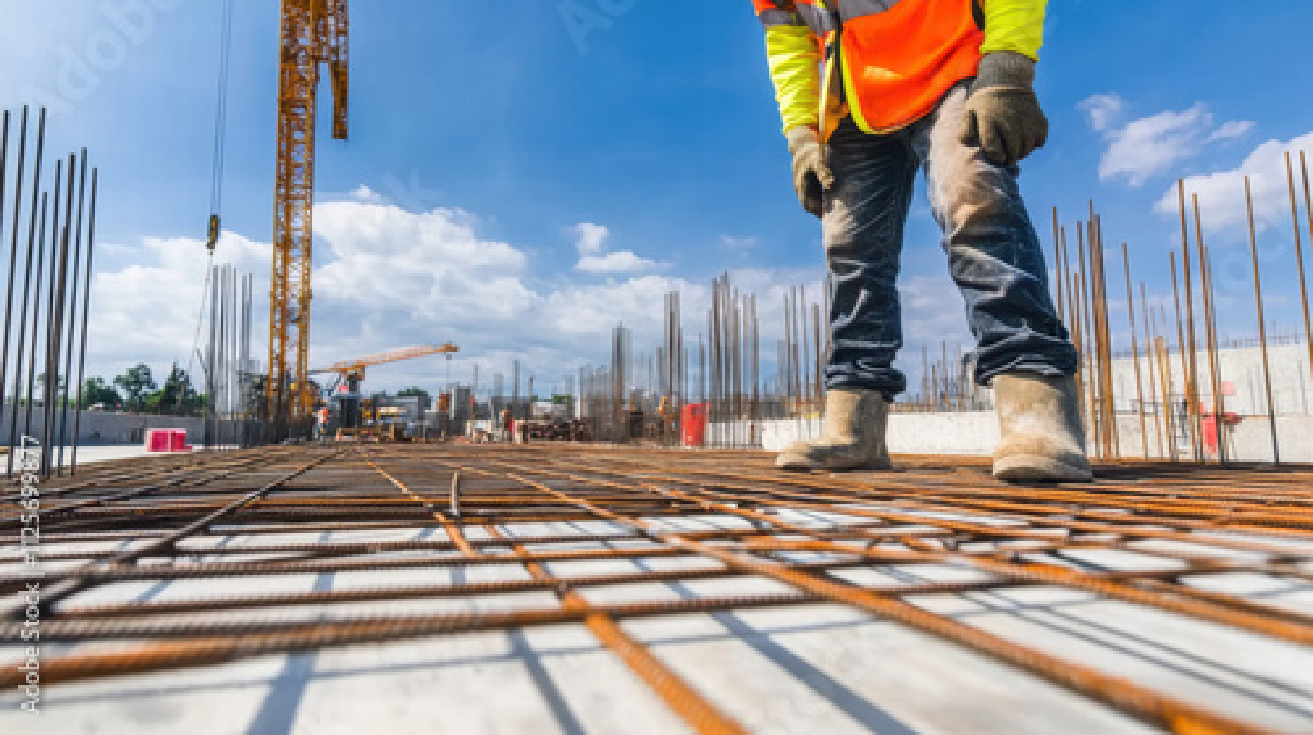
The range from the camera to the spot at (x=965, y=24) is 1.8 meters.
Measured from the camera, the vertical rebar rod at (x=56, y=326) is 2.3 meters away.
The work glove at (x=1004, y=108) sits 1.7 meters from the camera.
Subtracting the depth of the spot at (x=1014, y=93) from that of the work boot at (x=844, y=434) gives 0.4 meters.
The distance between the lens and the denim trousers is 1.8 meters.
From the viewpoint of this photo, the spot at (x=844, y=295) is 2.2 meters away.
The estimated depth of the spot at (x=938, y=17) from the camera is 1.9 meters.
